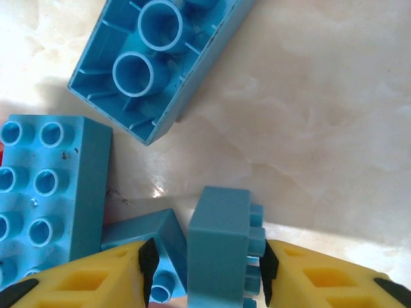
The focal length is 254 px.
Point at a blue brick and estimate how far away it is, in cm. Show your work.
Pixel: (221, 251)
Edges: (188, 247), (264, 247)
Size in pixels = 264 - 188 = 76 px
Physical size ≈ 2.4 cm
Depth = focal length * physical size / size in pixels = 254 * 2.4 / 76 = 8.0 cm
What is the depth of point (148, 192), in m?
0.11
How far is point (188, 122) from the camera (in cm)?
9.9
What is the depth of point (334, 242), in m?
0.10
